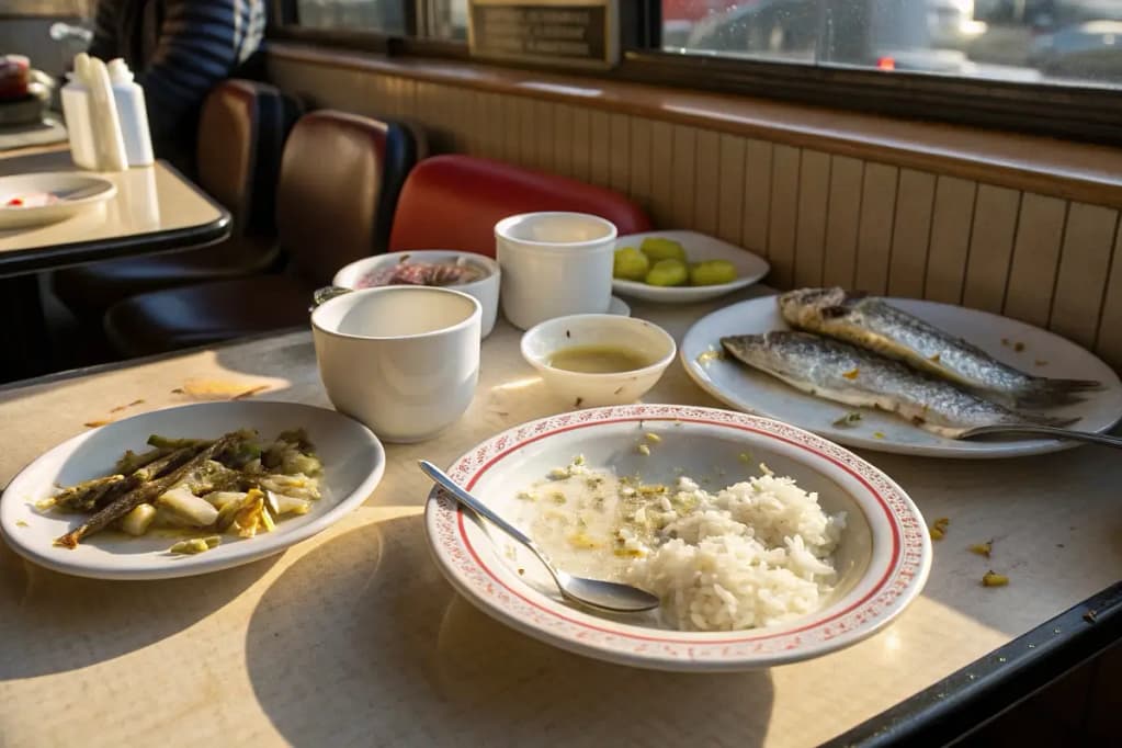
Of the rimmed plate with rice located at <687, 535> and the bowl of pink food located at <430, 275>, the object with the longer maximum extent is the rimmed plate with rice.
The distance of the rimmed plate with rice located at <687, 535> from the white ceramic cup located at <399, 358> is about 19.4 centimetres.
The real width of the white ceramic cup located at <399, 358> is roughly 8.6 centimetres.
